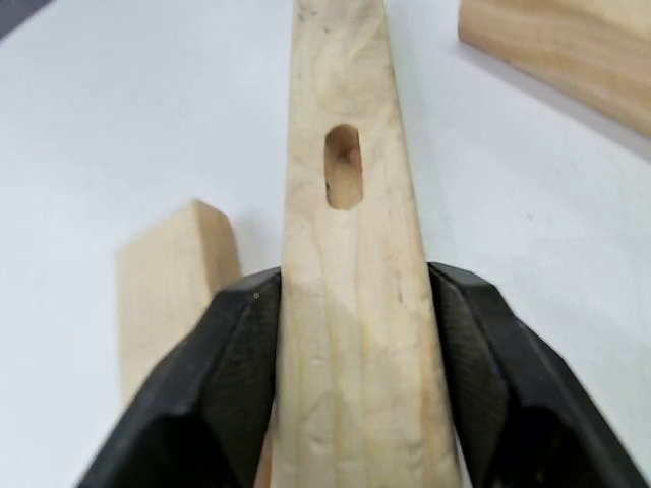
Which is further into the scene, the spot at <468, 52> or the spot at <138, 268>? Format: JSON -> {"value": "spot at <468, 52>"}
Give the depth of the spot at <501, 243> relative to the camera. In metres, please. Roughly is fine. Format: JSON -> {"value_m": 0.10}
Of the spot at <268, 430> and the spot at <286, 214>, is the latter farther from the camera? Format: JSON -> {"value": true}
